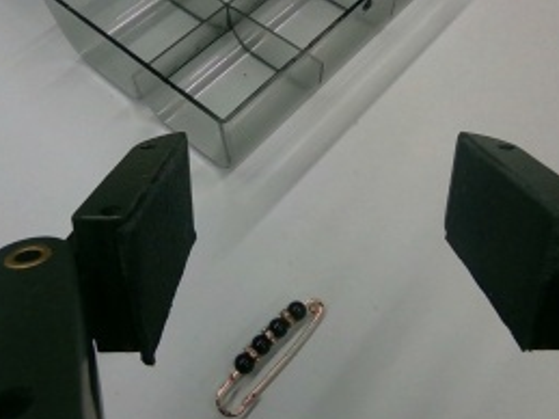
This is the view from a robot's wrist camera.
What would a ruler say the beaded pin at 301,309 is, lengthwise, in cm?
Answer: Roughly 5.4 centimetres at its longest.
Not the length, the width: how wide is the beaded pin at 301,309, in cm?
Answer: It's about 1.5 centimetres across.
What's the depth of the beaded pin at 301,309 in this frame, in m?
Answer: It's roughly 0.184 metres from the lens.
